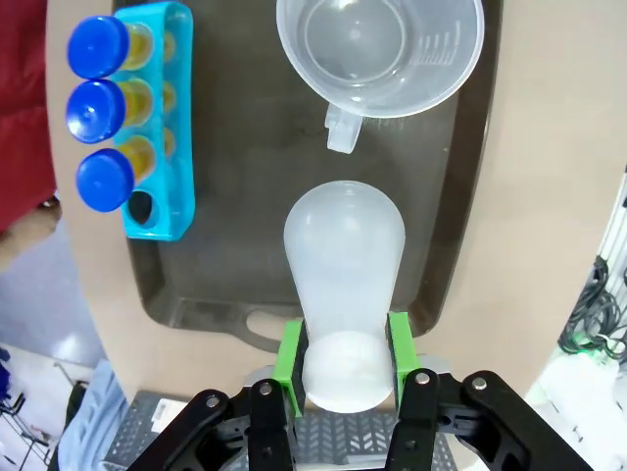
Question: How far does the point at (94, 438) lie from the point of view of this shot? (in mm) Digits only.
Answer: 1092

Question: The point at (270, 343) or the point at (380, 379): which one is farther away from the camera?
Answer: point at (270, 343)

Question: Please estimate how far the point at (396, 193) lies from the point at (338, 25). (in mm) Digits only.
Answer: 144

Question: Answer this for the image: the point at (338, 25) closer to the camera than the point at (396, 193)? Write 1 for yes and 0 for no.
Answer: 1

